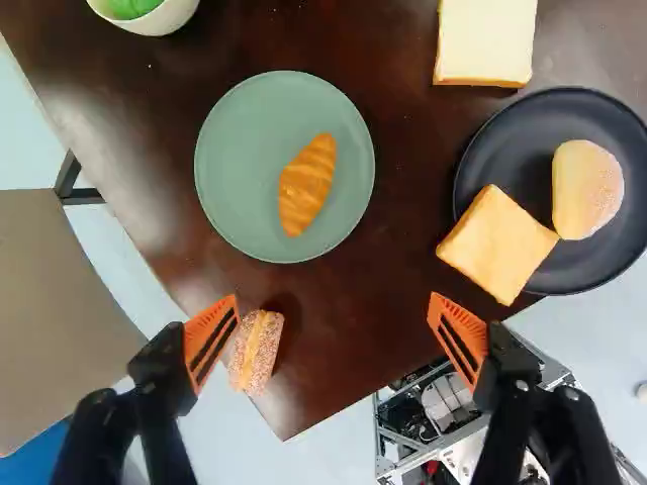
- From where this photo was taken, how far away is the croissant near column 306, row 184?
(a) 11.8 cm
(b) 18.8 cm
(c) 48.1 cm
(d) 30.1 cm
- (d)
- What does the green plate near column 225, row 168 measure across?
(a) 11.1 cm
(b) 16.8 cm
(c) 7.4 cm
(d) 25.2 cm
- (d)
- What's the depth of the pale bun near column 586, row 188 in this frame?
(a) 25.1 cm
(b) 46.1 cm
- (a)
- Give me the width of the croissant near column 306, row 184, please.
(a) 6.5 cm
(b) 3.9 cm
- (a)
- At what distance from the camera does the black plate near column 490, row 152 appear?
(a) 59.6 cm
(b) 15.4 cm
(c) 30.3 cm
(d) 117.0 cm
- (c)
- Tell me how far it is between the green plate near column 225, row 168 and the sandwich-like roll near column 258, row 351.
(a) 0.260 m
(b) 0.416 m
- (a)
